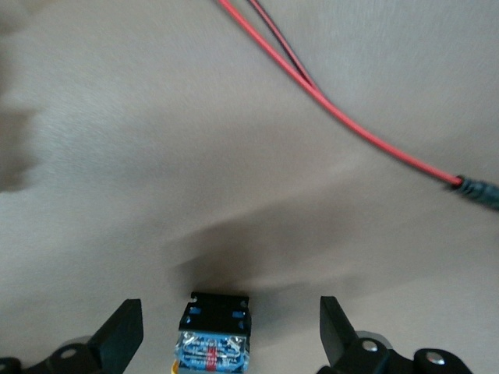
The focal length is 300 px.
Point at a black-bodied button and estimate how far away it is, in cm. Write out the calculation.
Pixel: (214, 332)
Opposite edges: (179, 331), (249, 336)
Span in the image = √((249 − 179)² + (336 − 331)²) = 70 px
Physical span ≈ 3.4 cm
Depth = focal length × physical span / span in the image = 300 × 3.4 / 70 = 14.6 cm
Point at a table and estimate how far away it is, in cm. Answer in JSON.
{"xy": [155, 156], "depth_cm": 14.1}
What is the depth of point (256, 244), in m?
0.155
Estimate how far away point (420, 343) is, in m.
0.173
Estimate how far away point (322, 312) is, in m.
0.142
